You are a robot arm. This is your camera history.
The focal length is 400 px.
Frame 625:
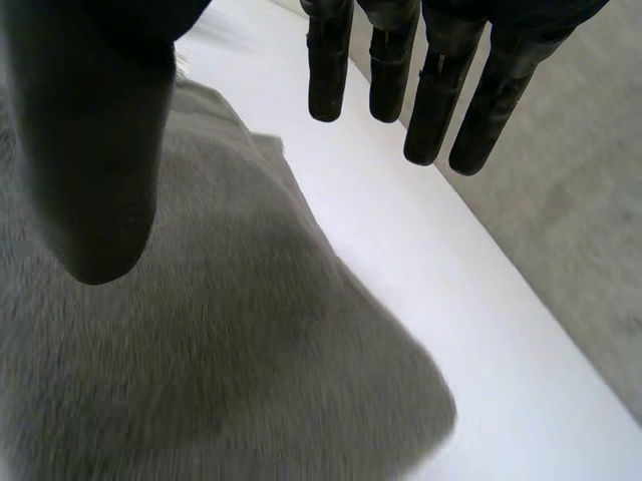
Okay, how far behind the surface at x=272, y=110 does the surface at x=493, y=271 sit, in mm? 86
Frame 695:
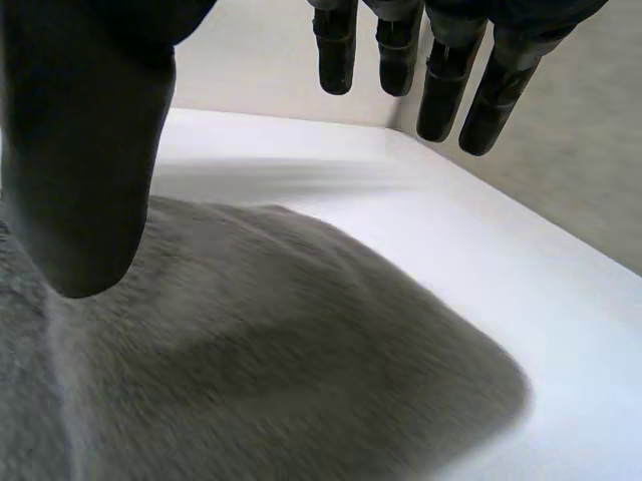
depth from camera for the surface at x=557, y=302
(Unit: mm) 398
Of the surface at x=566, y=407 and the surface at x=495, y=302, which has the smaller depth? surface at x=566, y=407
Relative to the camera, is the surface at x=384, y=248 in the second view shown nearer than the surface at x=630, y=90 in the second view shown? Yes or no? yes
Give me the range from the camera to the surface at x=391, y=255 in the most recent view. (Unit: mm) 387
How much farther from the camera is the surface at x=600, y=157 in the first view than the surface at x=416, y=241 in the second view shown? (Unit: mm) 94
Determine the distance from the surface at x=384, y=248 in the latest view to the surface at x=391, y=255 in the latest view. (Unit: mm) 12
